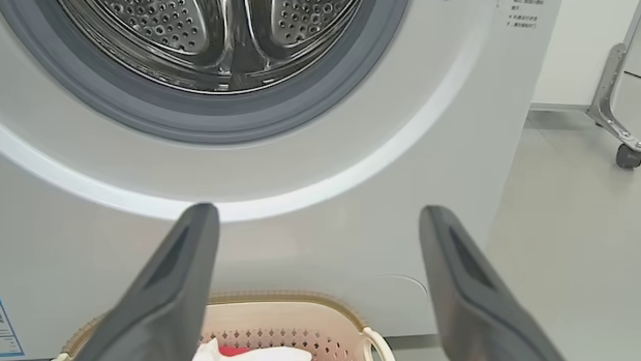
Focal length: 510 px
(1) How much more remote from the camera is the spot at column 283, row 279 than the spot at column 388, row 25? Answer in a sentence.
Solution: The distance from the camera to the spot at column 283, row 279 exceeds that to the spot at column 388, row 25 by 148mm.
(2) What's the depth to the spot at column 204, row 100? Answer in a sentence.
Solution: The spot at column 204, row 100 lies at roughly 442mm from the camera.
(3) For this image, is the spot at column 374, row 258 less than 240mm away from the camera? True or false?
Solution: false
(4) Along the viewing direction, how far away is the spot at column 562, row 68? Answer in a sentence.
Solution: Along the camera's viewing axis, the spot at column 562, row 68 is 1179mm out.
